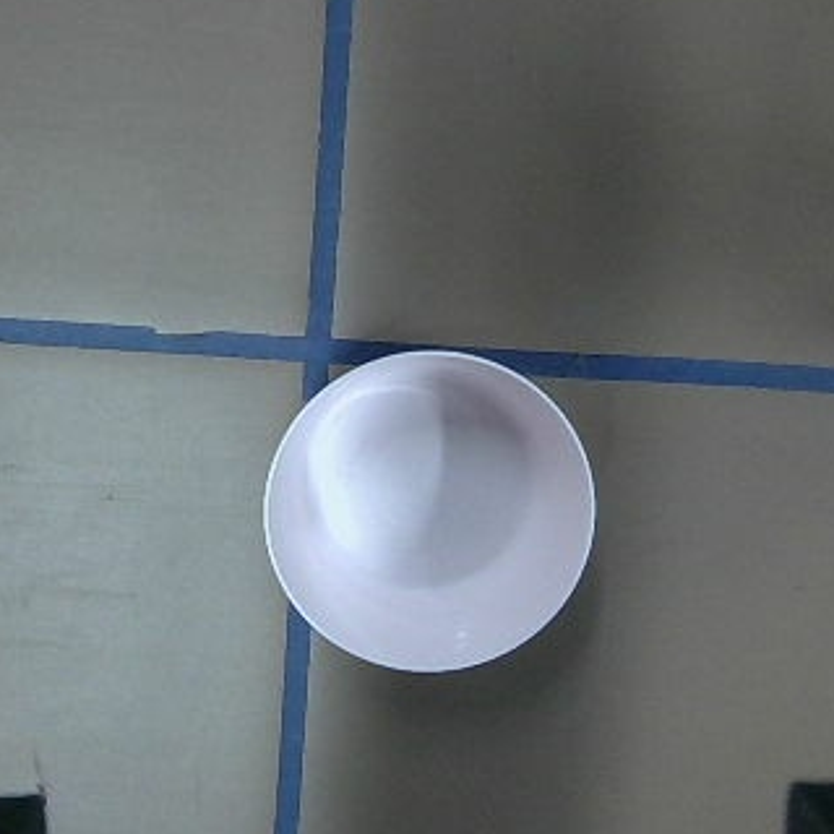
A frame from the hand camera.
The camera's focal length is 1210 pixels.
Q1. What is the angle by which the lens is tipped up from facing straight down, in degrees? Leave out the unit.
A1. 12

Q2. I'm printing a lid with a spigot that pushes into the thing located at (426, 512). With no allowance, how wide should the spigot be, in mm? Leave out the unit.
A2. 108

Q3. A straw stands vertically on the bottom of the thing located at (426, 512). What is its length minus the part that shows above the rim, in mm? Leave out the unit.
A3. 42

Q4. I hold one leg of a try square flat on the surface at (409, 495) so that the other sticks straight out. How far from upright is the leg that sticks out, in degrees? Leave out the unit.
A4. 1

